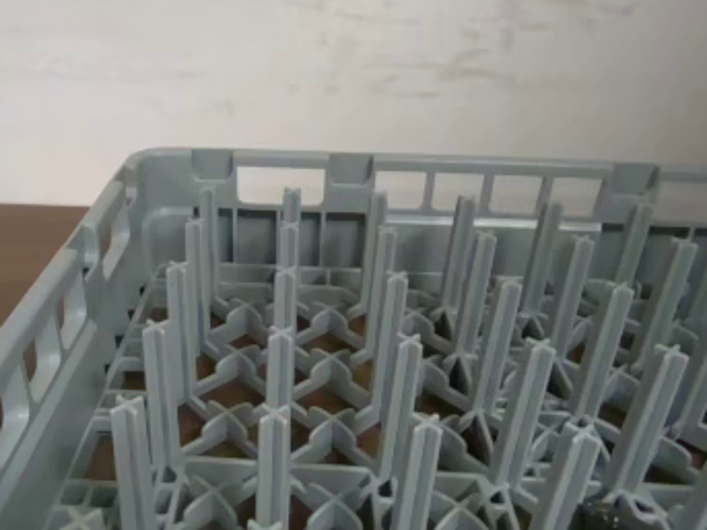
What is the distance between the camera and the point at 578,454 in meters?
0.242

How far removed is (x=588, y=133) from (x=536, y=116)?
0.049 m

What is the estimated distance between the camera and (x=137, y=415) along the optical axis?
0.230m

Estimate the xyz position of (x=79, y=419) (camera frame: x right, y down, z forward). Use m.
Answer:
(-0.133, 0.075, 0.307)

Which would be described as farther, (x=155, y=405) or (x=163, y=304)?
(x=163, y=304)

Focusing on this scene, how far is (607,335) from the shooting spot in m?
0.357

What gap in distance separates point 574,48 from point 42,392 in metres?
0.506

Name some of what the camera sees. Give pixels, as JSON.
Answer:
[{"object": "rack", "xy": [423, 333]}]

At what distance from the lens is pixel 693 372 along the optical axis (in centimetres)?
37.0

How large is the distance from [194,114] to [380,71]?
0.165 metres

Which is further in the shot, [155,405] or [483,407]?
[483,407]

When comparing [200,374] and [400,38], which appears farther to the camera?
[400,38]

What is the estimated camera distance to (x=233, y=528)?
281mm

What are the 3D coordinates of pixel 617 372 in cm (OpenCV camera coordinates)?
(15.1, 6.3, 41.5)

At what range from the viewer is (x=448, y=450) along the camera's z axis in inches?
13.20

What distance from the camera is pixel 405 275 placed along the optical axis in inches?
12.99

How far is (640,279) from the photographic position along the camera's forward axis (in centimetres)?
51.3

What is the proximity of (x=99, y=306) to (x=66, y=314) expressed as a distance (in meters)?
0.041
